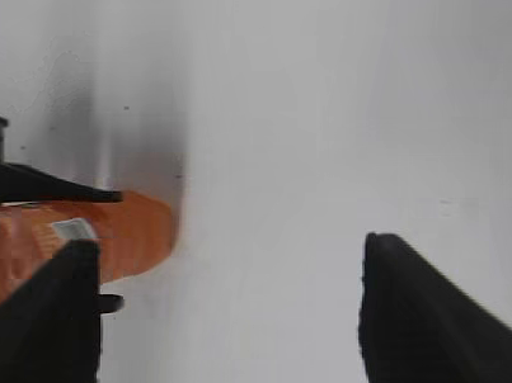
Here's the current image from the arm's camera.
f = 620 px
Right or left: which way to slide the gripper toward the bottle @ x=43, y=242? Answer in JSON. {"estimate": "left"}
